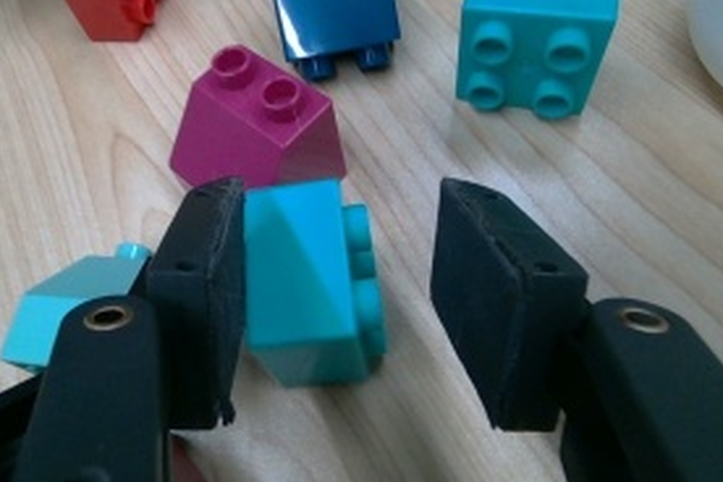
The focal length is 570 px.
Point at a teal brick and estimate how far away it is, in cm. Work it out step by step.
Pixel: (540, 3)
Edges: (463, 29), (606, 42)
Size in pixels = √((606 - 463)² + (42 - 29)²) = 144 px
True size ≈ 3.0 cm
Distance from the camera = focal length · true size / size in pixels = 570 · 3.0 / 144 = 11.9 cm
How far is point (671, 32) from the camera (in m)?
0.15
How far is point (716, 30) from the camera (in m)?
0.12
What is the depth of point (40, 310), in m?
0.11
